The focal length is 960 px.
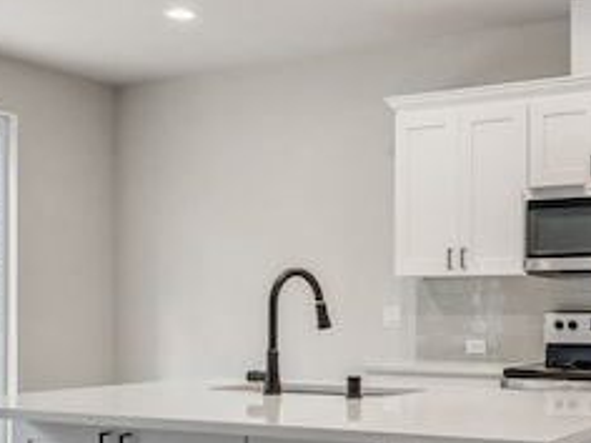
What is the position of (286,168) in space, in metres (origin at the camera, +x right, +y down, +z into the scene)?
(-0.04, -0.31, 5.95)

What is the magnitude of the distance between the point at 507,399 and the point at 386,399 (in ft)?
1.14

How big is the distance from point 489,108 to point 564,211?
678mm

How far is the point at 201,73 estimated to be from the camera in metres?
6.35

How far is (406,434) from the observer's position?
6.41 feet

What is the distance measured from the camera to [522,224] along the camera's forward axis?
181 inches

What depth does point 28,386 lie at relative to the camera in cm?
596

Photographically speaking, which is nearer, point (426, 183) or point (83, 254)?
point (426, 183)

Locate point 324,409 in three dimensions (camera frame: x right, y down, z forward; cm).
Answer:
(8, 49, 247)

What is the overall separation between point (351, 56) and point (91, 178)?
1968mm

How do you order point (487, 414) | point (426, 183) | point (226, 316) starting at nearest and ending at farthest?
point (487, 414), point (426, 183), point (226, 316)

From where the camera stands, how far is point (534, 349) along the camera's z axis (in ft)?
16.0

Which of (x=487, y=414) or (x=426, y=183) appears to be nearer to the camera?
(x=487, y=414)

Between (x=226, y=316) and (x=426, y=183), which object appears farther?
(x=226, y=316)

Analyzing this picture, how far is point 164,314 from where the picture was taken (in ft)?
21.0

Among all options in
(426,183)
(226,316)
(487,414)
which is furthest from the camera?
(226,316)

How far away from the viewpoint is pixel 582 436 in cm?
194

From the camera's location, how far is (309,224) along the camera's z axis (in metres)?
5.82

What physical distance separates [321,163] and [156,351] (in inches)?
67.6

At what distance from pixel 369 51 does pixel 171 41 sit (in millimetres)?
1113

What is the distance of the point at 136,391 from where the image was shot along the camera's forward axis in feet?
10.2

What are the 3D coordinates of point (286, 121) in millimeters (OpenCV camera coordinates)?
(-38, -601, 5975)

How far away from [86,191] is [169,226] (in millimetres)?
573
